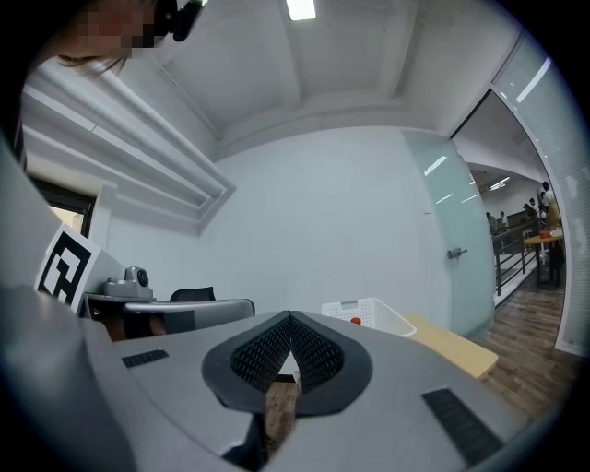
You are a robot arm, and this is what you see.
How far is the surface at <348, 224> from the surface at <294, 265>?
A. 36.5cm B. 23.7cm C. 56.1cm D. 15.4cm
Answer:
C.
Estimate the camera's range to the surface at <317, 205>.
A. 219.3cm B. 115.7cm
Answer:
B.
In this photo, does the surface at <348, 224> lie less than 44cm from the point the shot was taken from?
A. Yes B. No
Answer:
B.
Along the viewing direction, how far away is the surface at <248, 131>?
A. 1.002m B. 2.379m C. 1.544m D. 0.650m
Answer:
C.
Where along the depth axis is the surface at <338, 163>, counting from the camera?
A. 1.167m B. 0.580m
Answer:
A.
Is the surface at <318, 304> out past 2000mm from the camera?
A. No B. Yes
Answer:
A.
